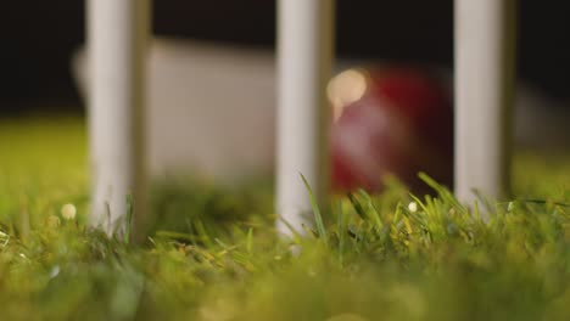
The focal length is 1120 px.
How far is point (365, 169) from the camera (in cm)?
64.2
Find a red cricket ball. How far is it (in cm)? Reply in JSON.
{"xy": [390, 128], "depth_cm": 64.0}
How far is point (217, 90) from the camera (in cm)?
82.7
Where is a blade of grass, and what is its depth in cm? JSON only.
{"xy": [316, 212], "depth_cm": 45.6}
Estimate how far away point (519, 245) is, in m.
0.436
